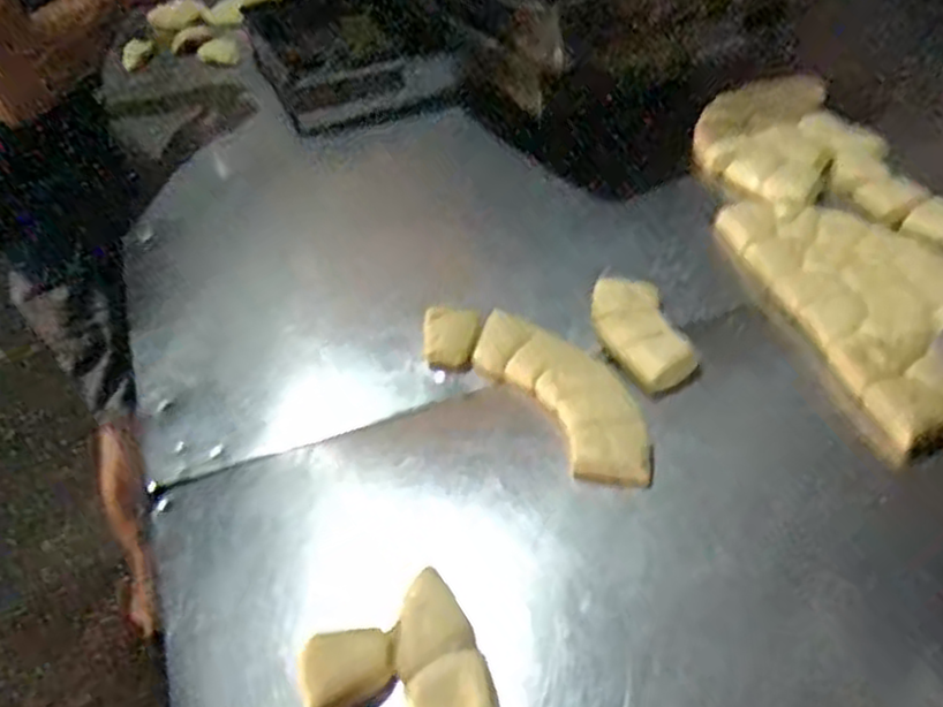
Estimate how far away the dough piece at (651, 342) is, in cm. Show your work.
Opposite edges: (602, 275), (673, 387)
Physical size ≈ 11.9 cm
Size in the image = √((673 − 602)² + (387 − 275)²) = 133 px
Focal length ≈ 860 px
Distance from the camera = focal length × physical size / size in the image = 860 × 11.9 / 133 = 76.9 cm
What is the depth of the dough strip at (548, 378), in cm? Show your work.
Opposite edges: (426, 310), (651, 482)
Physical size ≈ 23.9 cm
Size in the image = √((651 − 426)² + (482 − 310)²) = 283 px
Distance from the camera = focal length × physical size / size in the image = 860 × 23.9 / 283 = 72.6 cm
